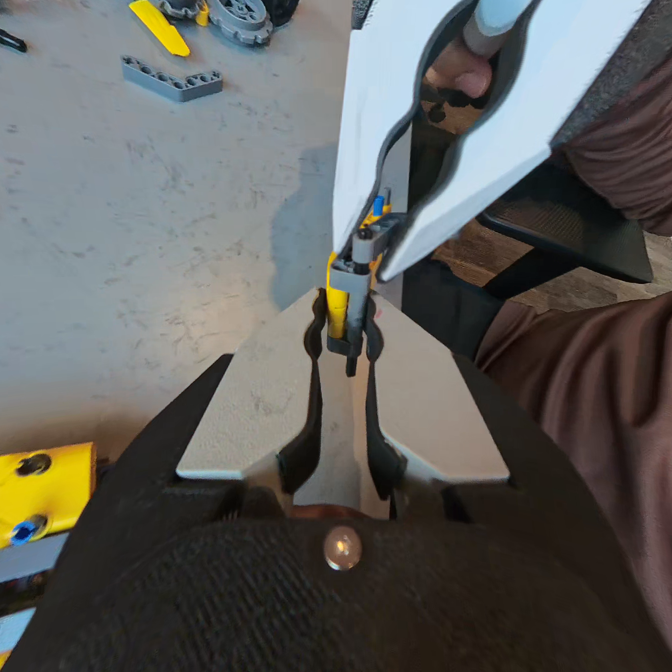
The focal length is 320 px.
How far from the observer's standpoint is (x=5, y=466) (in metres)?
0.10

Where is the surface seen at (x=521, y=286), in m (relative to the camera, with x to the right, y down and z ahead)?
(0.261, -0.071, 0.442)

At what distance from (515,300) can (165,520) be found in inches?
55.05

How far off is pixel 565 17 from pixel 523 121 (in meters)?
0.03

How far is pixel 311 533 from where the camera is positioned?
53mm

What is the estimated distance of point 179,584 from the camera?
1.90 inches

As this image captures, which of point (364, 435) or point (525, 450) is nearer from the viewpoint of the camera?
point (525, 450)

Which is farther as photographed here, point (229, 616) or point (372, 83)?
point (372, 83)

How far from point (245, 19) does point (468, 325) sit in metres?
0.30

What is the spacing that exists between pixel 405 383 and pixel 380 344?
1.9 centimetres

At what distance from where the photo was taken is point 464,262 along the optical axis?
1.20 metres

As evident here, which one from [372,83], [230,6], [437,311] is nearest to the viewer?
[372,83]

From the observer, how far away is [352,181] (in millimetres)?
103

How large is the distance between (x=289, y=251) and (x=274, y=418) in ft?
0.41

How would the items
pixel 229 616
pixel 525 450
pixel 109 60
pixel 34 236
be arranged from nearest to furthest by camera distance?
pixel 229 616, pixel 525 450, pixel 34 236, pixel 109 60

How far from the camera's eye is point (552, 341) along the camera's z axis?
270mm

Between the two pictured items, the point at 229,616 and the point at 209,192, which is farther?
the point at 209,192

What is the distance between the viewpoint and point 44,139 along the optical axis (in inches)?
5.92

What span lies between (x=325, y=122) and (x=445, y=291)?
197mm

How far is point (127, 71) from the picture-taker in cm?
16.7

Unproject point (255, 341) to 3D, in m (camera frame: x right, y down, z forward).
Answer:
(-0.024, 0.002, 0.100)

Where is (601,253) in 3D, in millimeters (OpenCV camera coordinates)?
(257, -80, 300)

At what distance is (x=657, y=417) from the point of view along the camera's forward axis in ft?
0.61
